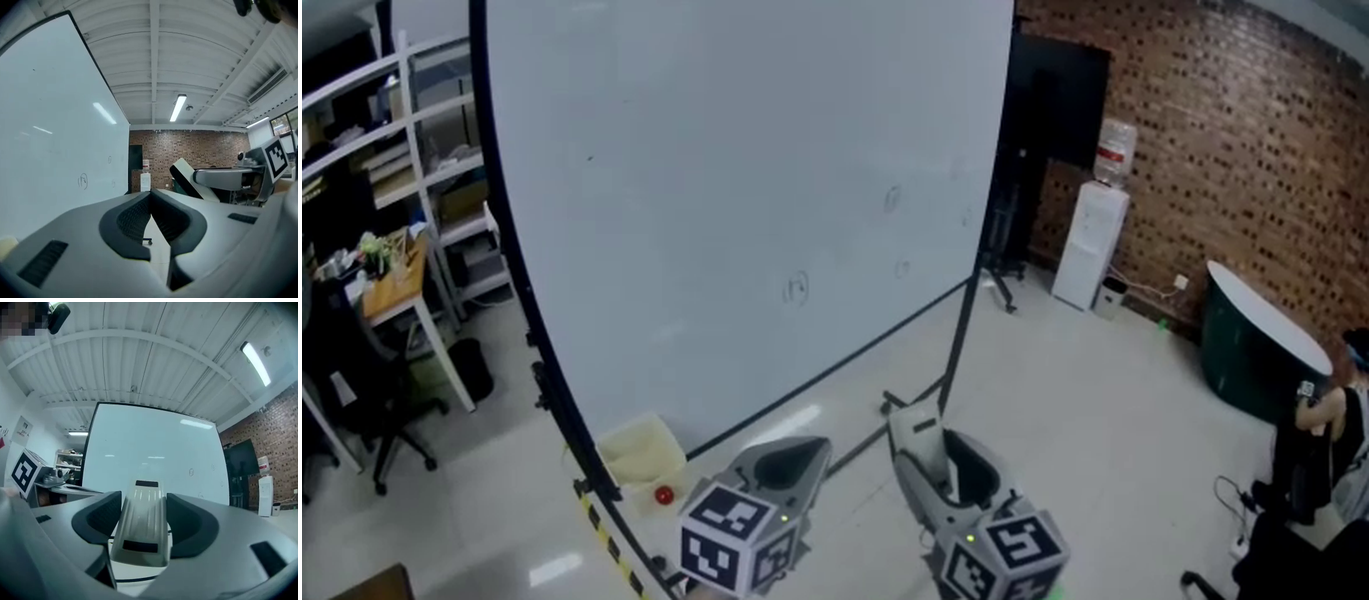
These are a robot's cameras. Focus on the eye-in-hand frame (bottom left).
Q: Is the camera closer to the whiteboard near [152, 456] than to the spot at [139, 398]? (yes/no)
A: Yes.
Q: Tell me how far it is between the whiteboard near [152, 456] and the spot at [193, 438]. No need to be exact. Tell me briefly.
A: approx 367 millimetres
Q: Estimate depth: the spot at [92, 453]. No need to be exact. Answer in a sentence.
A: The camera is 429 millimetres from the spot at [92, 453].
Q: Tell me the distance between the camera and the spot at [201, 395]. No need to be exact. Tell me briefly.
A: 1431 millimetres.
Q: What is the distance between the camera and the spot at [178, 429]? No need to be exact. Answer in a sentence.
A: It's about 619 millimetres away.
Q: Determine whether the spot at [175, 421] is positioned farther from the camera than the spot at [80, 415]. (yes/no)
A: No.
